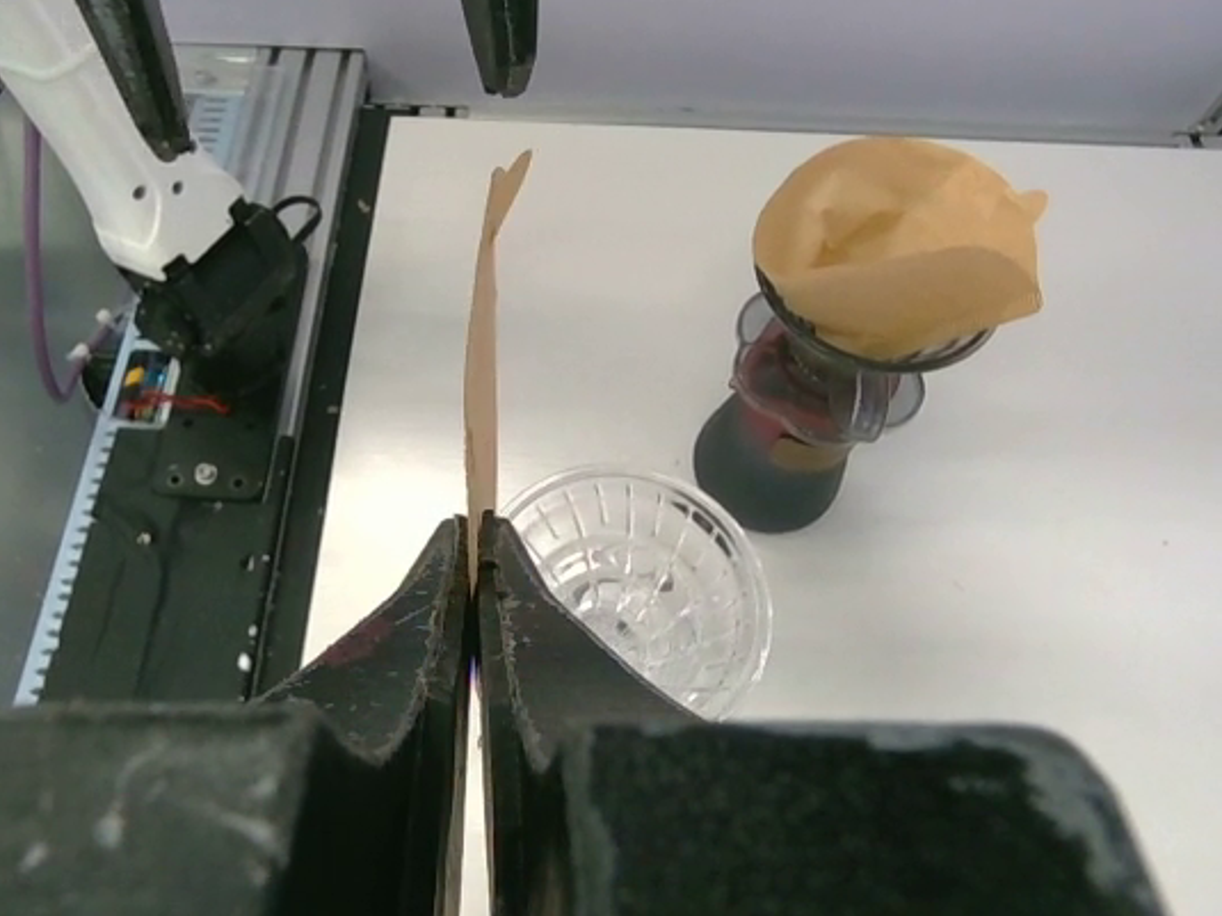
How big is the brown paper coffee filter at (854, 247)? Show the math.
Actual span ≈ 10.7 cm
Endpoints: (754, 243), (1035, 256)
Apparent span = √((1035 - 754)² + (256 - 243)²) = 281 px
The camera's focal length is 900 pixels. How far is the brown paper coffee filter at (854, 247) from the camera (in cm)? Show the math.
Depth = focal length × actual span / apparent span = 900 × 10.7 / 281 = 34.3 cm
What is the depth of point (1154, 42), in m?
0.695
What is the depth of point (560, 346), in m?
0.613
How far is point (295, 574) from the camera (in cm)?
54.0
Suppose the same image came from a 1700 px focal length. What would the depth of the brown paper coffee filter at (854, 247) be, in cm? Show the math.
Depth = focal length × actual span / apparent span = 1700 × 10.7 / 281 = 64.7 cm
